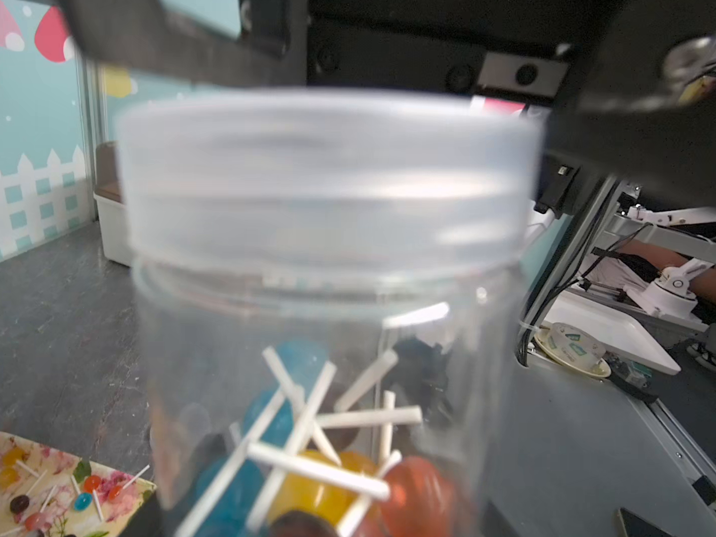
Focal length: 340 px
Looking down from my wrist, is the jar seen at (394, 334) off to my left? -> no
